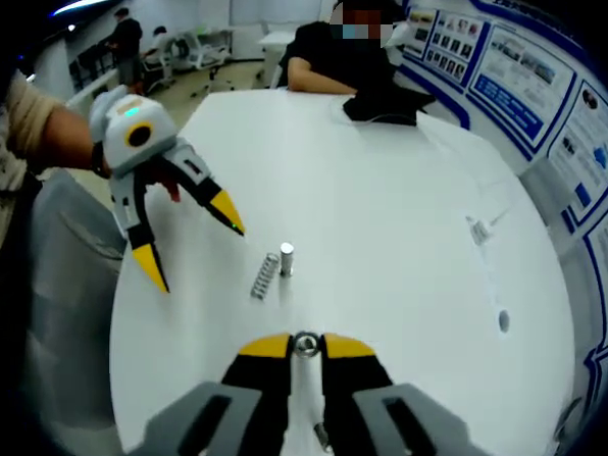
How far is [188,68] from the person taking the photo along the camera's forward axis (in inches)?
111.38

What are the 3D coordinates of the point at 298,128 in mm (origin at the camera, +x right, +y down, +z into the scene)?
(-12, -212, 420)

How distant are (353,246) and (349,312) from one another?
8.8cm

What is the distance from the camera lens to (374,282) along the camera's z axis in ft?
0.813

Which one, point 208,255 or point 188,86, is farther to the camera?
point 188,86

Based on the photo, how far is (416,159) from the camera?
414 millimetres

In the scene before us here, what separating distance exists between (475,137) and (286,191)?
34.96 inches

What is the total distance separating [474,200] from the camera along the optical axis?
37.3 cm

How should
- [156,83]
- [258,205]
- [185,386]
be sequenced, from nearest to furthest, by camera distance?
[185,386] < [258,205] < [156,83]

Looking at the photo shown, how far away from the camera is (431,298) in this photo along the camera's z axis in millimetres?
240

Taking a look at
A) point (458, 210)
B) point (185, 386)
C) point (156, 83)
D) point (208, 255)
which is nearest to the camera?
point (185, 386)

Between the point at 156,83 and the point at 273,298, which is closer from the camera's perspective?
the point at 273,298

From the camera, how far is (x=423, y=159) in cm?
42.1

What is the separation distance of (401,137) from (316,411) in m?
0.565

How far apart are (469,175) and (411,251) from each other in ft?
1.191

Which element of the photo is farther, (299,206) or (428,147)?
(428,147)

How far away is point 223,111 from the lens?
447mm

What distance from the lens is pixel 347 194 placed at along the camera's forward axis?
1.064 ft

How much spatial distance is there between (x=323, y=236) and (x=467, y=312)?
24.7 cm

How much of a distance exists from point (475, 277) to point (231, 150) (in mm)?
482

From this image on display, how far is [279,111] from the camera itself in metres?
0.460

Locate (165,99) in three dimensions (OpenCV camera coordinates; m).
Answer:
(-1.921, -1.795, 2.119)

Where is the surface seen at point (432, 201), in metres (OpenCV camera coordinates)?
(0.235, -0.050, 0.344)
